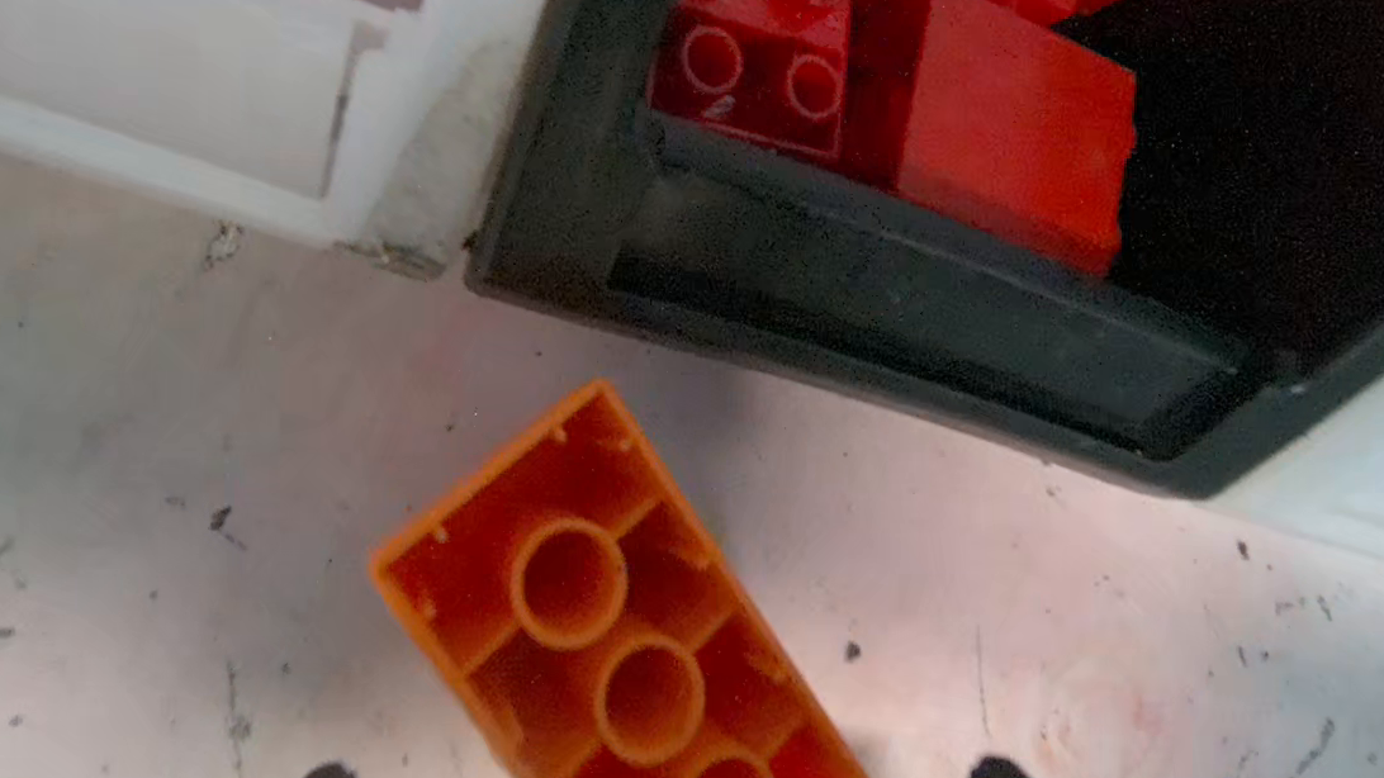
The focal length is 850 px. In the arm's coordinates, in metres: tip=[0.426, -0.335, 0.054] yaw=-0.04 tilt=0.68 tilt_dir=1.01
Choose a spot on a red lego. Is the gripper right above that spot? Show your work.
Red lego: at (985, 109)
Where the gripper would land: (650, 766)
Gap right in the picture: about 0.052 m
Gap up in the picture: about 0.077 m
Picture right, in the arm's axes = (cos(yaw), sin(yaw)) = (cos(-0.04), sin(-0.04)) = (0.999, -0.040)
Picture up, in the arm's axes = (-sin(yaw), cos(yaw)) = (0.040, 0.999)
Move = gap right * picture right + gap up * picture up = 0.052 * (0.999, -0.040) + 0.077 * (0.040, 0.999) = (0.055, 0.075) m
Target = tip + move = (0.426, -0.335) + (0.055, 0.075) = (0.481, -0.260) m
Distance to move = sqrt(0.055^2 + 0.075^2) = 0.093 m
Lined up (within 0.02 m)? 0.093 >= 0.02, so no
